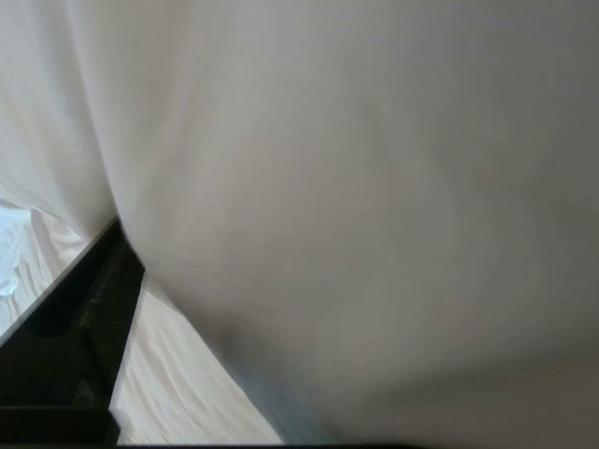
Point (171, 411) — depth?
Its depth is about 42.1 centimetres.
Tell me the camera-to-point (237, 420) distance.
36.5 centimetres or so.
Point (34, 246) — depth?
The depth is 65.0 centimetres.
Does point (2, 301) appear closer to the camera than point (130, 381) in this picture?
no
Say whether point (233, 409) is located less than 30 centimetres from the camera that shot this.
no
